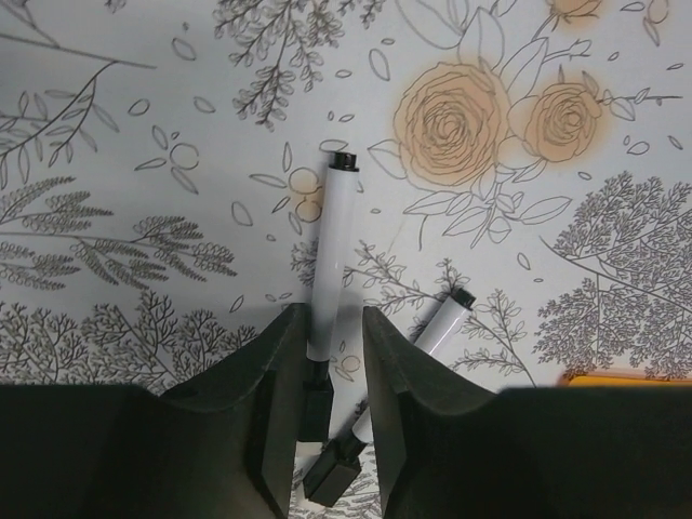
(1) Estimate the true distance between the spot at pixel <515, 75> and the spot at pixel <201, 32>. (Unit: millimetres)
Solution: 97
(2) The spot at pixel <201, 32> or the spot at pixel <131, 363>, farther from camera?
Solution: spot at pixel <131, 363>
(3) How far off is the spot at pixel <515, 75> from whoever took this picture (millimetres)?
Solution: 135
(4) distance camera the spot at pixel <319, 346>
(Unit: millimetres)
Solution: 150
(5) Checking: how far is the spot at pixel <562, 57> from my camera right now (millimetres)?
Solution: 136
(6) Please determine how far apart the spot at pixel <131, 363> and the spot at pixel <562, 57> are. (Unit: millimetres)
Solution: 178
